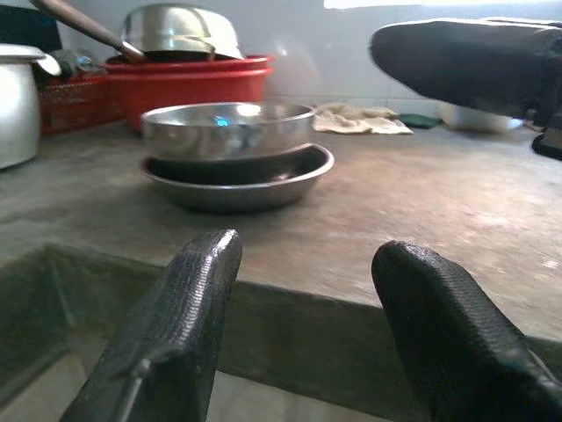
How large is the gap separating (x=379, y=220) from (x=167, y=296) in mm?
220

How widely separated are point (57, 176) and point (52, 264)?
171 mm

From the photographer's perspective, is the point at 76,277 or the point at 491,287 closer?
the point at 491,287

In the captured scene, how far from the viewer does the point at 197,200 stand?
10.11 inches

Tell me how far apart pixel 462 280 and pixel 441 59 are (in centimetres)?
10.5

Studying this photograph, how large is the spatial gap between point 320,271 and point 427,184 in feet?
0.614

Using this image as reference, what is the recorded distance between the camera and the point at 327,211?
27.8cm

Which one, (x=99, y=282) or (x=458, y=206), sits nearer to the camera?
(x=99, y=282)

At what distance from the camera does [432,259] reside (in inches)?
3.25

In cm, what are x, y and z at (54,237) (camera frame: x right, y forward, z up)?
(-15.9, 24.2, -2.0)

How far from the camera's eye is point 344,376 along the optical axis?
19.6 cm

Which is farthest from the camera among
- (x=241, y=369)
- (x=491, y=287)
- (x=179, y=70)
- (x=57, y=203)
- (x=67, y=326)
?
(x=179, y=70)

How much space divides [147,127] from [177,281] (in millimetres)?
229

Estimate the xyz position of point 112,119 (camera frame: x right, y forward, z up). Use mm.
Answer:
(-329, 675, 172)

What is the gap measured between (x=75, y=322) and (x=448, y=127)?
0.579 m

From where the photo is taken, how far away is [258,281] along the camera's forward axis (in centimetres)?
19.4

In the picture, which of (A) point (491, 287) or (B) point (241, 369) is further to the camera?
(B) point (241, 369)

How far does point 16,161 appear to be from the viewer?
39.5cm

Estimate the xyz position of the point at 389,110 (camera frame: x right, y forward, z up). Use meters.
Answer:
(0.192, 0.652, 0.182)

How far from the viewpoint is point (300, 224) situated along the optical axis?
0.257 meters

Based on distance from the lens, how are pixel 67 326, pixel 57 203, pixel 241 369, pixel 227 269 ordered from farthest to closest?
pixel 57 203
pixel 67 326
pixel 241 369
pixel 227 269

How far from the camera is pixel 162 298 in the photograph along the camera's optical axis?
64mm

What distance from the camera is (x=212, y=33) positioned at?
1.702 feet
